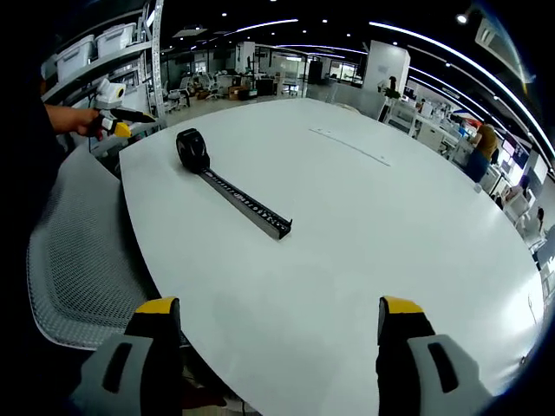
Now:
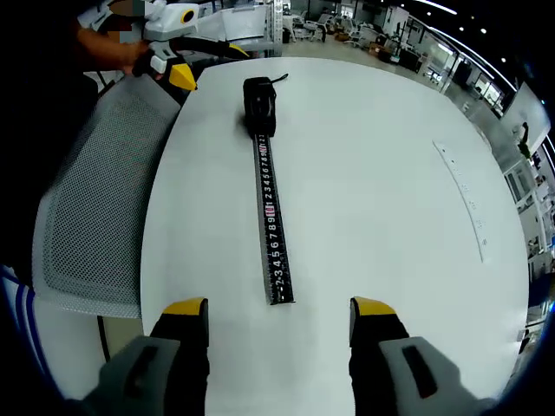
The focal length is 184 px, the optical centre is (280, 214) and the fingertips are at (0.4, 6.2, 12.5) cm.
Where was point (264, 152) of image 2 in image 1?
[214, 177]
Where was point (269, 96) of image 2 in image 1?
[201, 137]
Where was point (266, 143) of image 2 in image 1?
[210, 171]
